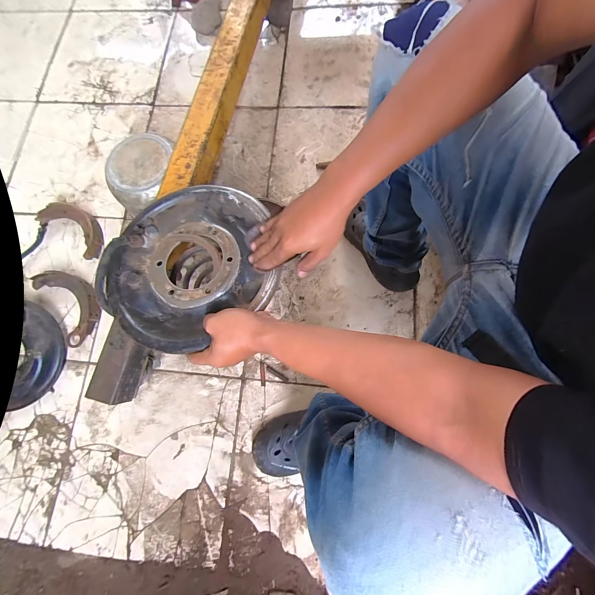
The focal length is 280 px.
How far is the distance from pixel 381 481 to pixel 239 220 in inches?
15.75

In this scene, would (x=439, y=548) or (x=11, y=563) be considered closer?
(x=439, y=548)

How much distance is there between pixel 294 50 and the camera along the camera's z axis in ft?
2.903

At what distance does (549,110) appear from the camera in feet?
1.108

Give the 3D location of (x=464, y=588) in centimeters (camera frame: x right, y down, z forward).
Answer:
(10.1, 17.6, 16.8)

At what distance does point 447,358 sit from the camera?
24.7 cm

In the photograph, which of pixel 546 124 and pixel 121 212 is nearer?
pixel 546 124

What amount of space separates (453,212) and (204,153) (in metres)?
0.546

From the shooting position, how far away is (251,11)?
73.0 cm

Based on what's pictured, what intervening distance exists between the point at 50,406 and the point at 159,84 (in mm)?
983

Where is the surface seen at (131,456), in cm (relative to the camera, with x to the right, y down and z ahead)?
(-38.6, 36.9, 64.4)

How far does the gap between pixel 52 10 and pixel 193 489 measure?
1.588 m

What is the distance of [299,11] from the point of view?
0.932m

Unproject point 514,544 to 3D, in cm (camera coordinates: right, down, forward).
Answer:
(14.5, 16.5, 18.5)

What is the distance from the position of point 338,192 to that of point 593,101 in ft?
1.801

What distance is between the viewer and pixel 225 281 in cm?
40.5

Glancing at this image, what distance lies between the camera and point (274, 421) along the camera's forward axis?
2.057 feet

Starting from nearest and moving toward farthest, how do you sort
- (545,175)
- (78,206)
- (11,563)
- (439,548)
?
(439,548) → (545,175) → (11,563) → (78,206)

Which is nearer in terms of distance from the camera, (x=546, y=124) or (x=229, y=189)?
(x=546, y=124)

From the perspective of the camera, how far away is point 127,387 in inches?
21.52

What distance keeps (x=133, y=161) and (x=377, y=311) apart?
705 mm

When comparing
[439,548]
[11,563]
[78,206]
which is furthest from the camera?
[78,206]

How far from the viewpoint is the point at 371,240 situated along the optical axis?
22.92 inches
